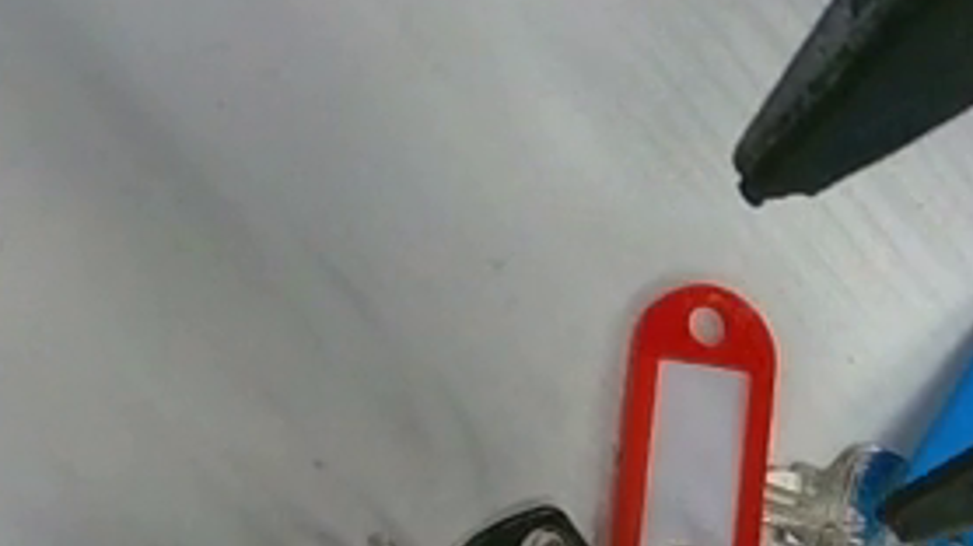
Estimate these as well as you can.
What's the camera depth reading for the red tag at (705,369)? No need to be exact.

around 20 centimetres

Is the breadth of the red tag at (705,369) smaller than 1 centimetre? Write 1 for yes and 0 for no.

0

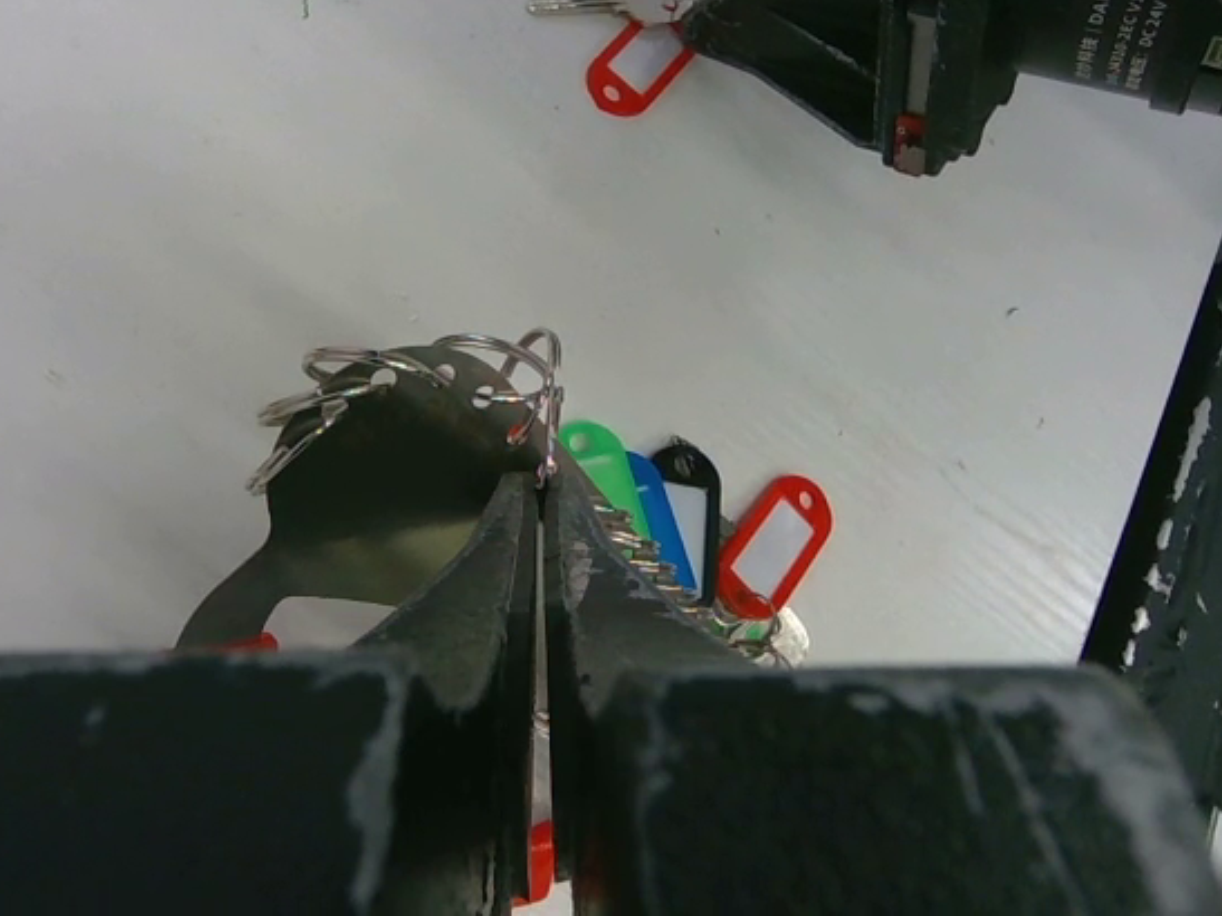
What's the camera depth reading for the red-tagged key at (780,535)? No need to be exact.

around 25 centimetres

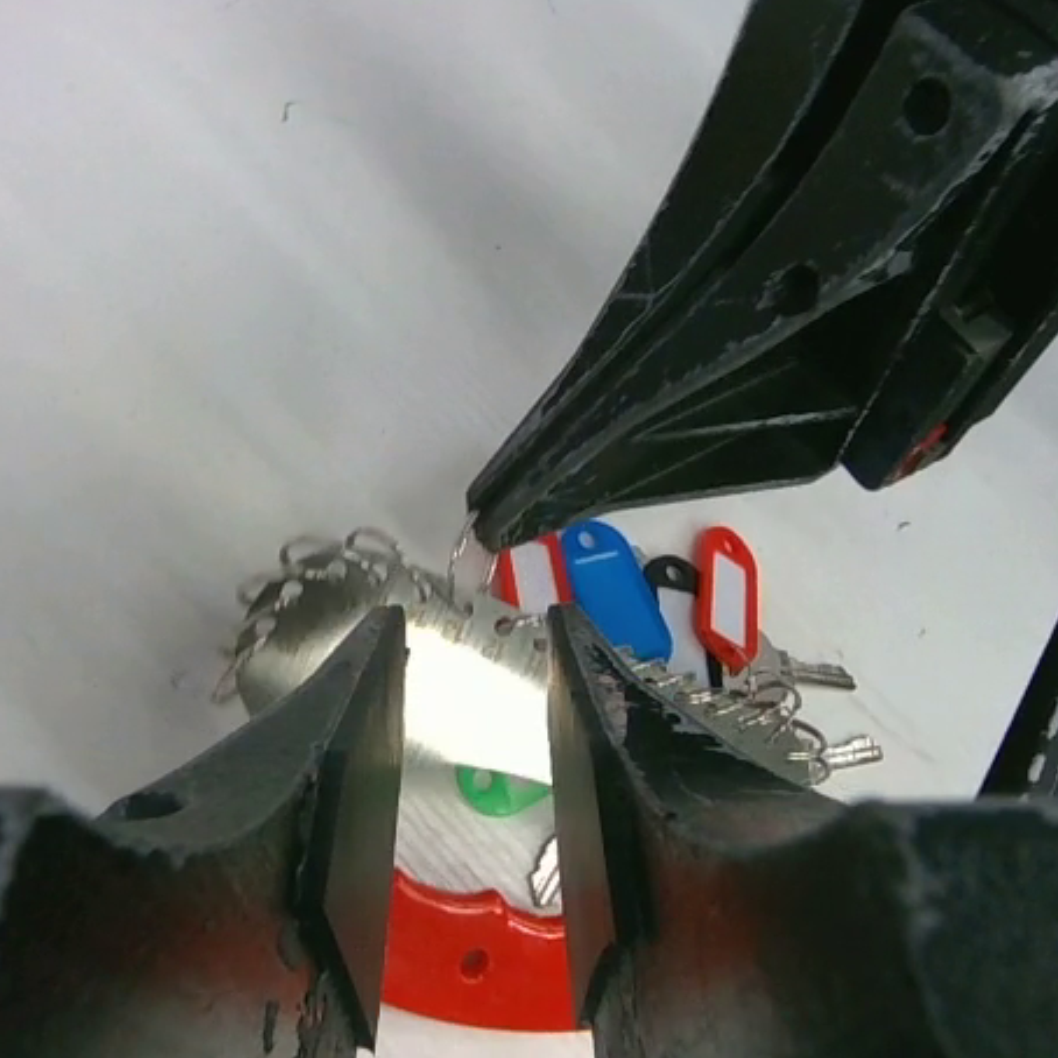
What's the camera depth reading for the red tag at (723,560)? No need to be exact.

around 28 centimetres

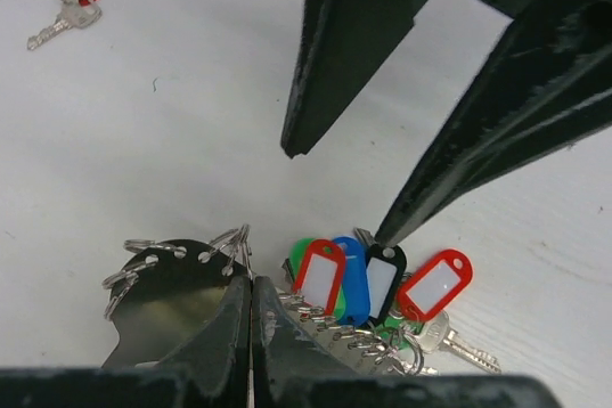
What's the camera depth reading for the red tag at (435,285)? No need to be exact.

around 23 centimetres

